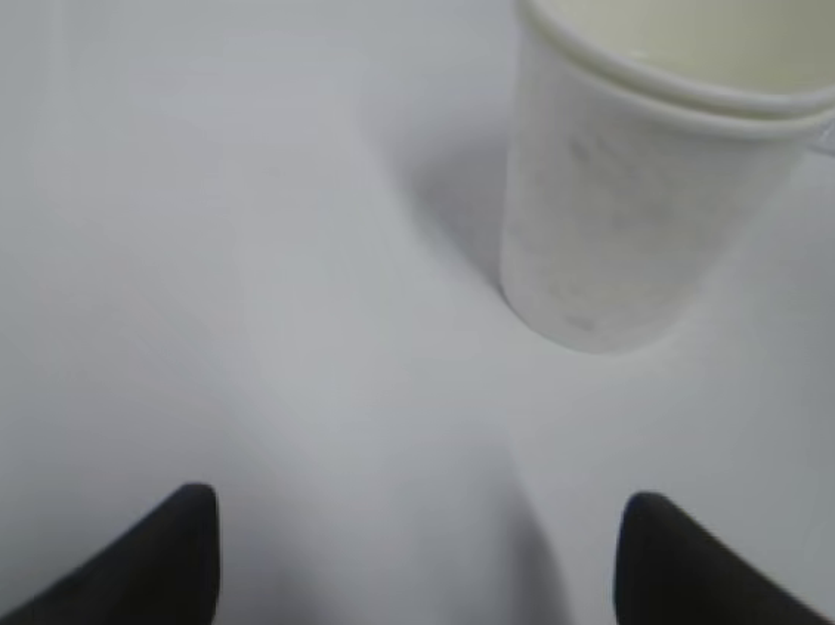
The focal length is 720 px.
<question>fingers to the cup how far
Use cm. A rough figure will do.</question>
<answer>8 centimetres</answer>
